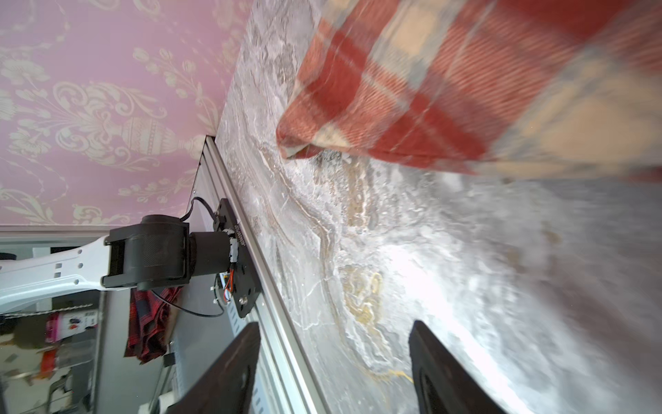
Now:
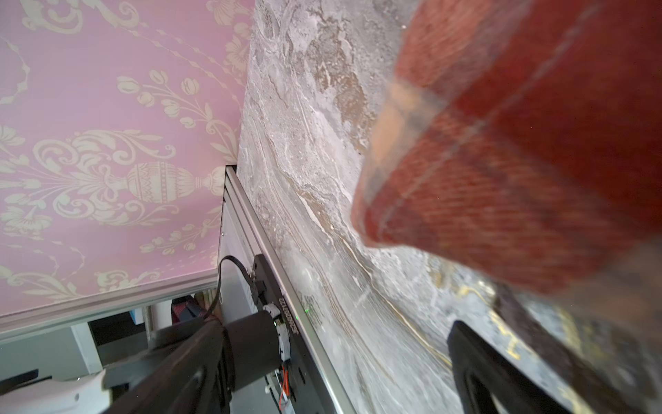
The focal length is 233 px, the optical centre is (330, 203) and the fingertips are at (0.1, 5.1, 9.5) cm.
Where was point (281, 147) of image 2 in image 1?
[251, 118]
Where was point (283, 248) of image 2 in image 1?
[243, 189]
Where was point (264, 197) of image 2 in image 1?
[235, 155]
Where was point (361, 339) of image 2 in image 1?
[281, 229]
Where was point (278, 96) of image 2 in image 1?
[254, 84]
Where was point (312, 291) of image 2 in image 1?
[258, 211]
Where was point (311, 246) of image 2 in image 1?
[261, 182]
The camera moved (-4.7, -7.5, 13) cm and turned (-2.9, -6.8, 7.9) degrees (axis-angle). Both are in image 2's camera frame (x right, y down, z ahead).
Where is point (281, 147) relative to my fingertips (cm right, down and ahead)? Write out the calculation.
Same point in image 1: (251, 118)
Lens distortion: small, but non-square pixels can throw off triangulation
Depth by eye ~ 26.5 cm
Right of the camera ~ -5.7 cm
Down from the camera ~ -6.0 cm
Offset = (right, down, depth) - fingertips = (-5.7, -6.0, 26.5) - (0.1, 5.1, 9.5) = (-5.8, -11.1, 17.0) cm
If I closed now, would that point be between the fingertips? no
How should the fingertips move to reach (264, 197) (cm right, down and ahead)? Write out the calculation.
Same point in image 1: (235, 155)
Lens distortion: small, but non-square pixels can throw off triangulation
Depth by eye ~ 31.2 cm
Right of the camera = (x - centre x) * depth / focal length = (264 - 330) * 31.2 / 233 = -8.8 cm
Down from the camera = (y - centre y) * depth / focal length = (197 - 203) * 31.2 / 233 = -0.8 cm
Offset = (right, down, depth) - fingertips = (-8.8, -0.8, 31.2) - (0.1, 5.1, 9.5) = (-8.9, -5.9, 21.7) cm
If I closed now, would that point be between the fingertips? no
